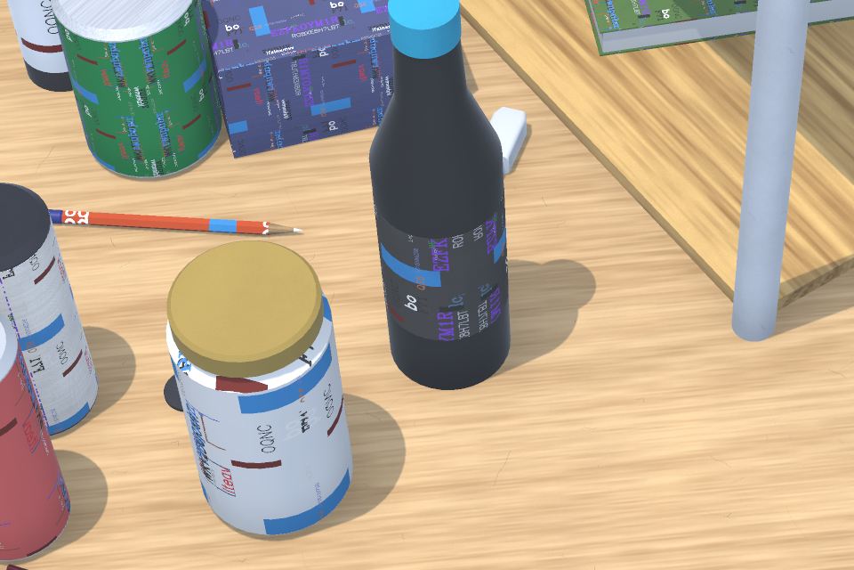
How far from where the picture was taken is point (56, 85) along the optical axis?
4.016 ft

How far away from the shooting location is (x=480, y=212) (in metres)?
0.992

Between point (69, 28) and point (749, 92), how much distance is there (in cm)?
36.0

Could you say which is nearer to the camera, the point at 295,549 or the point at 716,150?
the point at 295,549

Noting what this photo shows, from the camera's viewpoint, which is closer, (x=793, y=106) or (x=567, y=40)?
(x=793, y=106)

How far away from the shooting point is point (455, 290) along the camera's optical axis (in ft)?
3.363

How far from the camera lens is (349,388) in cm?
108.9

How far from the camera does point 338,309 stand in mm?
1120

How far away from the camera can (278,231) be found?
114.9 centimetres

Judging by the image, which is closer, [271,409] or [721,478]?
[271,409]

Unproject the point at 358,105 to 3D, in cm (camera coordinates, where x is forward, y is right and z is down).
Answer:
(118.1, -3.7, -9.5)

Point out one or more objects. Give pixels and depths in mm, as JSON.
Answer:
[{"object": "box", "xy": [298, 69], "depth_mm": 1149}, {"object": "jar", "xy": [260, 386], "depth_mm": 944}]

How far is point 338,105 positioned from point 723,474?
0.293 meters

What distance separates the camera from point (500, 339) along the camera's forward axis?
107.6cm

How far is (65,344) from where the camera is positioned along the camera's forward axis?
1038 mm

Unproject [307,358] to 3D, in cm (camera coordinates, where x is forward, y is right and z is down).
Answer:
(95.1, -5.1, 3.1)

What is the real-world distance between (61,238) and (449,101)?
0.295 m

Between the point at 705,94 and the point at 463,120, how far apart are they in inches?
10.33
